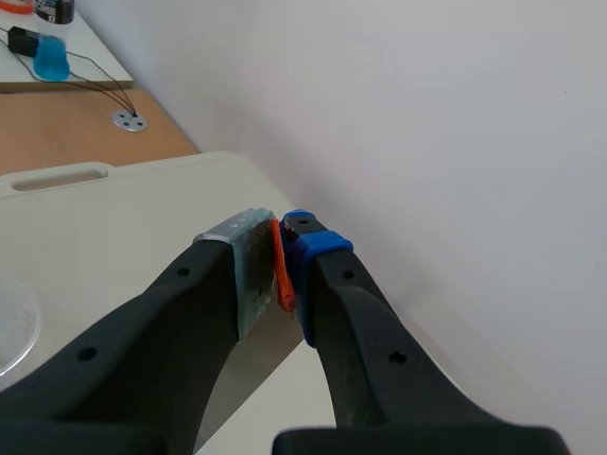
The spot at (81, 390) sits 58 mm from the camera.
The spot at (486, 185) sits 574 mm from the camera.
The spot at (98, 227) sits 471 mm from the camera.
